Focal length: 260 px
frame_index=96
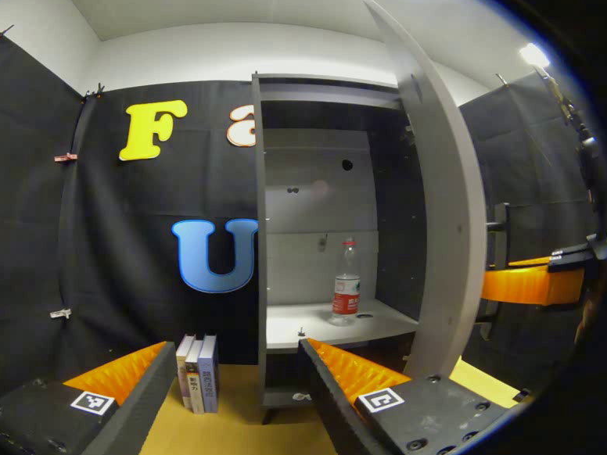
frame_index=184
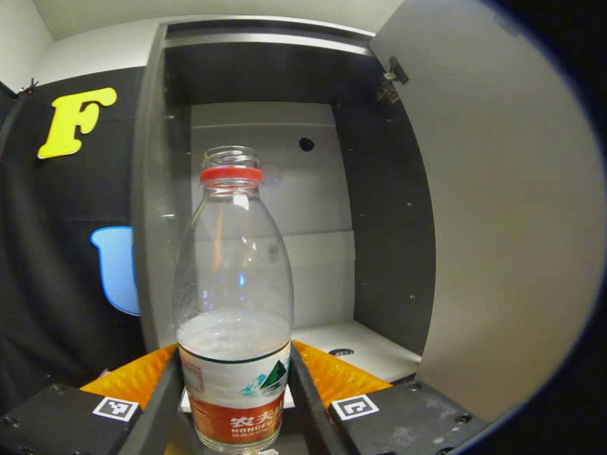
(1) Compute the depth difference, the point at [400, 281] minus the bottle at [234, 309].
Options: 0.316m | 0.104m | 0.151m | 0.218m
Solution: 0.316m
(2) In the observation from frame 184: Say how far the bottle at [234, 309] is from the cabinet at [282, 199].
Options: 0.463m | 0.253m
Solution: 0.463m
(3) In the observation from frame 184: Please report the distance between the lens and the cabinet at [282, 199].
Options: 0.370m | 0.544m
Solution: 0.544m
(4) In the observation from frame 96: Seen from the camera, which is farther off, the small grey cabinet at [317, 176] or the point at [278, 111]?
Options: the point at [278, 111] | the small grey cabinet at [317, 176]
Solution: the small grey cabinet at [317, 176]
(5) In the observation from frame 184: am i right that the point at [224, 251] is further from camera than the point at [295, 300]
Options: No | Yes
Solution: No
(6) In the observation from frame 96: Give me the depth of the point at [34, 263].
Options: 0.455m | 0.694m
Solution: 0.455m
